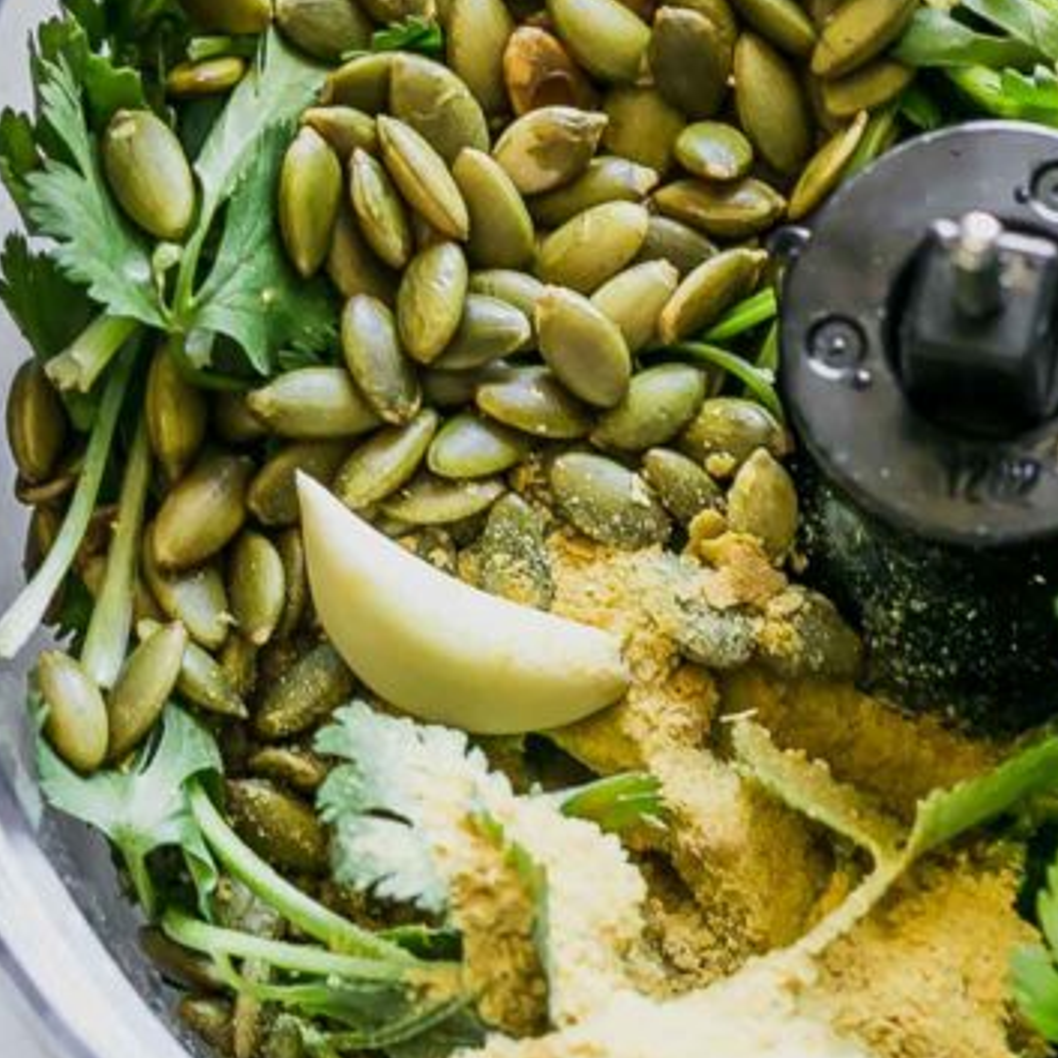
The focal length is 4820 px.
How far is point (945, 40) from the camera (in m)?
0.474
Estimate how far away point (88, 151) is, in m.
0.459
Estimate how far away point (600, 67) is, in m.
0.479
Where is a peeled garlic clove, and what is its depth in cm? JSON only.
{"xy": [448, 633], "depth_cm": 44.8}
